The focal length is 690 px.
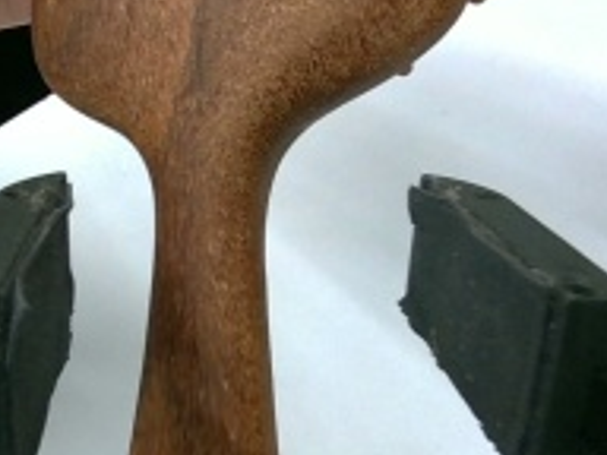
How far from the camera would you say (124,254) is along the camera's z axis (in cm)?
33.6

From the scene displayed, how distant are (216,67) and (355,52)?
2.1 centimetres

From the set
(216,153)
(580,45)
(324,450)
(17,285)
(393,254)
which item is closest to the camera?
(17,285)

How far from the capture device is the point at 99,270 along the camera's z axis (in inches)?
13.12

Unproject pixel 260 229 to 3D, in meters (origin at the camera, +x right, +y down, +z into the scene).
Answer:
(-0.007, 0.000, 0.105)

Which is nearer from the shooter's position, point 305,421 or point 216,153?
point 216,153

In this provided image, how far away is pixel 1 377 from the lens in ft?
0.225

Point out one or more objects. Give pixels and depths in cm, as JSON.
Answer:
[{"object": "handle", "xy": [210, 327], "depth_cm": 9.8}]

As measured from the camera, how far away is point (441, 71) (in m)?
0.365

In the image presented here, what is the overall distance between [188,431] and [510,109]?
26.9 cm

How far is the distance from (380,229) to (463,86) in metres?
0.096

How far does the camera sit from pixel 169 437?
98 millimetres

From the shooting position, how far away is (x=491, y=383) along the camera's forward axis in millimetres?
86

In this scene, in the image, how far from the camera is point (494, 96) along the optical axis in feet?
1.108

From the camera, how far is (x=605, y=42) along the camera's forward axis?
0.342 m

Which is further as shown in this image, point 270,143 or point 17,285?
point 270,143

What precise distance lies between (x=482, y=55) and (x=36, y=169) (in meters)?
0.270

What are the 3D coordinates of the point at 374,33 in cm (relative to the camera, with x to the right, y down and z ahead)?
(0.9, -2.5, 8.8)
